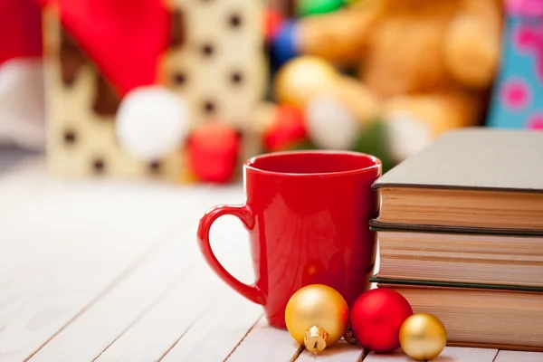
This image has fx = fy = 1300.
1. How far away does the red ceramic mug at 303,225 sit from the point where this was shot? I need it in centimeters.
77.3 centimeters
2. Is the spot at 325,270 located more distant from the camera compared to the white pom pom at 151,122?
nope
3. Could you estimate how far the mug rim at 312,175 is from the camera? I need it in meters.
0.768 meters
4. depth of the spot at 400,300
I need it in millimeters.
747 millimeters
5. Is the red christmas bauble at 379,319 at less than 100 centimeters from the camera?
yep
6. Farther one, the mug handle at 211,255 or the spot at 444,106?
the spot at 444,106
